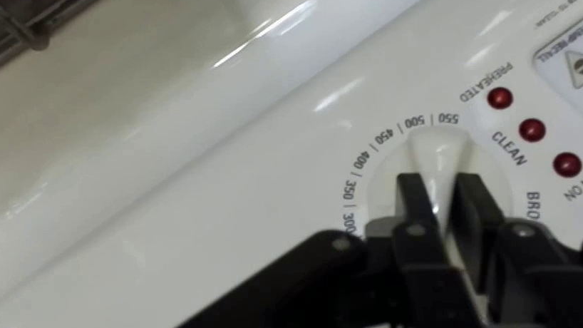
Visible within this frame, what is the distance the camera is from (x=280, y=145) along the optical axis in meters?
0.221

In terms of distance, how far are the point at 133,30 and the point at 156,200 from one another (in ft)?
0.473

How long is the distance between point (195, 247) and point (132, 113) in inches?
6.60

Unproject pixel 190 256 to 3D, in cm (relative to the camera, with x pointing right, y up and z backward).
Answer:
(-4.0, -3.7, -21.6)

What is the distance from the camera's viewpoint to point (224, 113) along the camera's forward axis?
1.124 feet

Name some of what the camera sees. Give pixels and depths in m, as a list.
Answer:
- white oven knob (440, 155): 0.185 m

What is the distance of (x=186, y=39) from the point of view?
344mm

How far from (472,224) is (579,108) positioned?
0.076m

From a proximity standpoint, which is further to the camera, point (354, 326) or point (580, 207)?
point (580, 207)

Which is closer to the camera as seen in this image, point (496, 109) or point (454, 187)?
point (454, 187)

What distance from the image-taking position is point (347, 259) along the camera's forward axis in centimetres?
11.7

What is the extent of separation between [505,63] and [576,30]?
31 millimetres

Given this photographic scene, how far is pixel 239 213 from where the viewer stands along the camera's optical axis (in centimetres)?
21.5

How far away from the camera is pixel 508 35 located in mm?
204

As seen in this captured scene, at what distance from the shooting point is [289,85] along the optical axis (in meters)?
0.336

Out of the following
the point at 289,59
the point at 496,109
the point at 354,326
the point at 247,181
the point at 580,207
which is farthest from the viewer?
the point at 289,59

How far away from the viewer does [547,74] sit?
19.3cm

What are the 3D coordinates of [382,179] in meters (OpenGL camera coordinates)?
(0.034, -0.006, -0.194)
